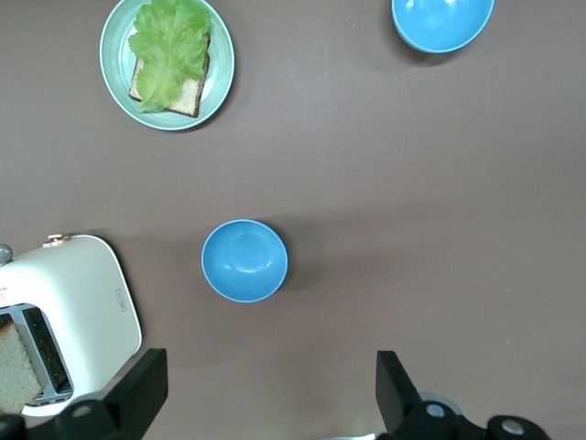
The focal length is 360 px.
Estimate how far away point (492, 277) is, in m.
0.602
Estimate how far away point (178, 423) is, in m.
0.690
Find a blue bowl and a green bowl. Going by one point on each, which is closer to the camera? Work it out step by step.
Blue bowl: pixel (243, 254), depth ≈ 59.6 cm
Green bowl: pixel (116, 57), depth ≈ 54.0 cm
Comparison: 54.0 < 59.6
Answer: green bowl
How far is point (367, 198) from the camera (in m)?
0.581
